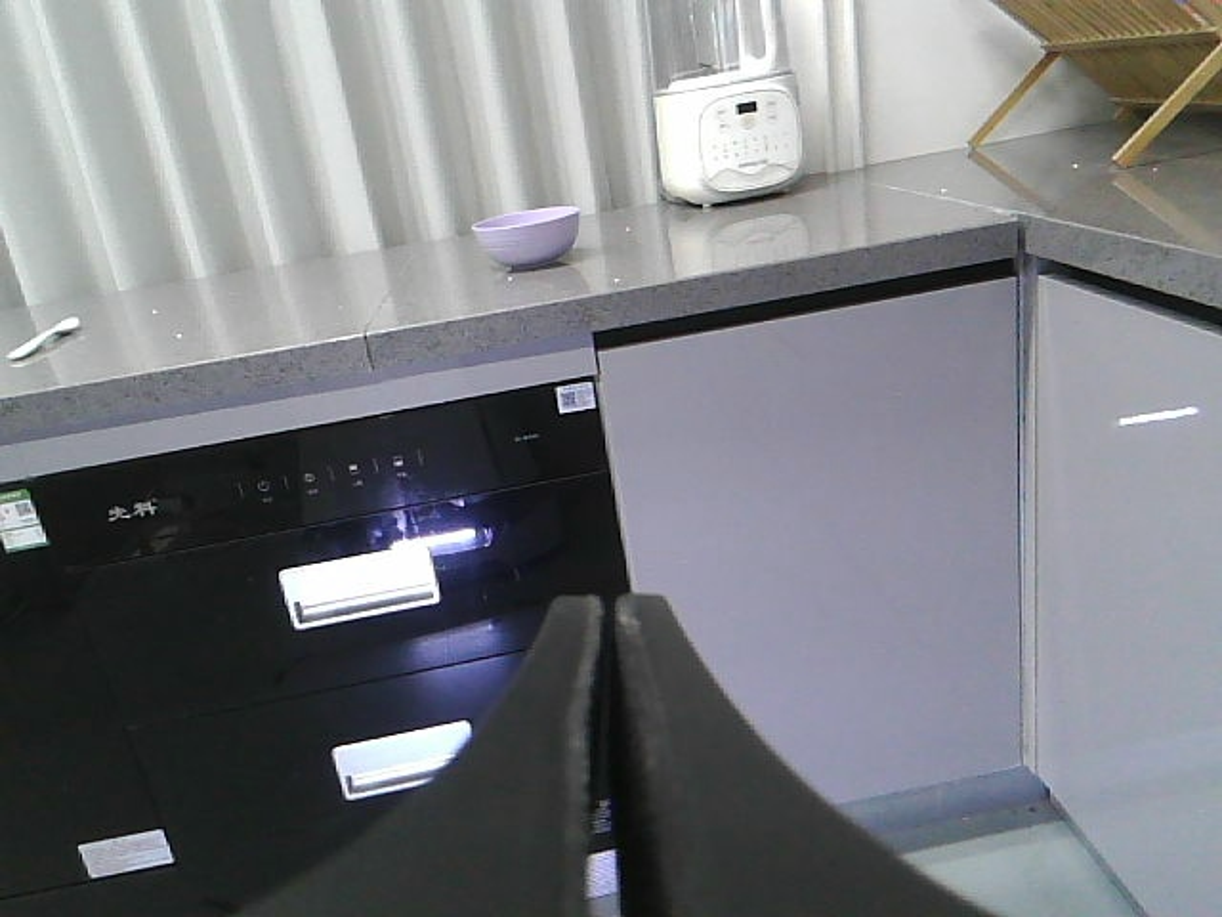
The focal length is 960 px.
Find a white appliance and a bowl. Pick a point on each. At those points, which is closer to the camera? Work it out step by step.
White appliance: at (728, 119), depth ≈ 135.0 cm
Bowl: at (520, 239), depth ≈ 112.5 cm
Comparison: 112.5 < 135.0
Closer: bowl
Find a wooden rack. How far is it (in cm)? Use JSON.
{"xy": [1152, 52], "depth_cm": 127.5}
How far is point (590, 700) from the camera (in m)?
0.092
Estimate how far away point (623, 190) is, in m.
1.617
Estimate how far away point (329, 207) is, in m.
1.575
